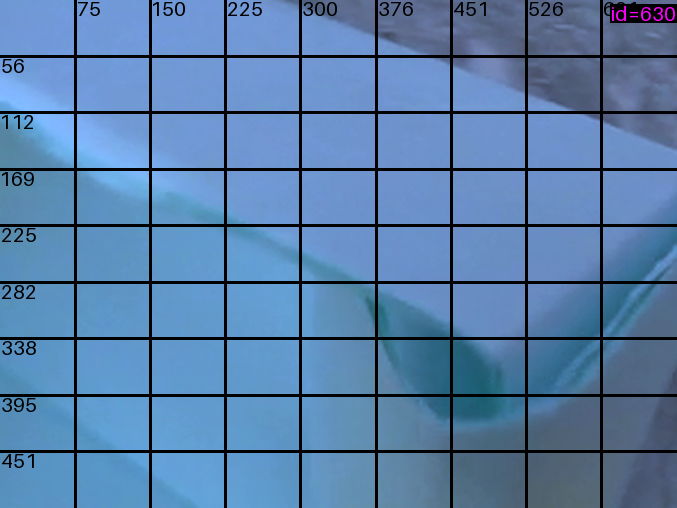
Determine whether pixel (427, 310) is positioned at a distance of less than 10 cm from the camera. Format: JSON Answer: {"value": true}
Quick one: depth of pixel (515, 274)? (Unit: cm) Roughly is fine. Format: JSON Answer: {"value_cm": 7}
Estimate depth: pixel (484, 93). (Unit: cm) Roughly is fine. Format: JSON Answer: {"value_cm": 9}
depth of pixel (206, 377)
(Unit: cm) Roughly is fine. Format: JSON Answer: {"value_cm": 16}
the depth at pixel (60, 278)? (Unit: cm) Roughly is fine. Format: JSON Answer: {"value_cm": 17}
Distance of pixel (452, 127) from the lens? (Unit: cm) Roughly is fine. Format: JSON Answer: {"value_cm": 9}
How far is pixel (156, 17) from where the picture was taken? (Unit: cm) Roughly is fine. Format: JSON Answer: {"value_cm": 10}
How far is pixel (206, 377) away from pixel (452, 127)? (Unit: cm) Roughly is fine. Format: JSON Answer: {"value_cm": 9}
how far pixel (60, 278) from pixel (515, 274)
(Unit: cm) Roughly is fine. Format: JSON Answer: {"value_cm": 12}
